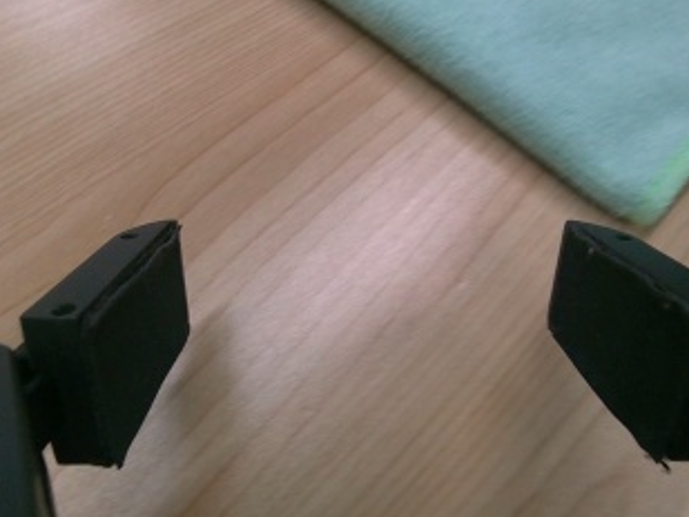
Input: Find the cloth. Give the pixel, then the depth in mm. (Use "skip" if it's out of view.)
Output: (580,90), 143 mm
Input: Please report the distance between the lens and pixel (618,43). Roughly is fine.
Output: Roughly 153 mm from the viewpoint.
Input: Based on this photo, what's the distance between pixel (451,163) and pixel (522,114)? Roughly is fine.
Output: Estimated: 25 mm.
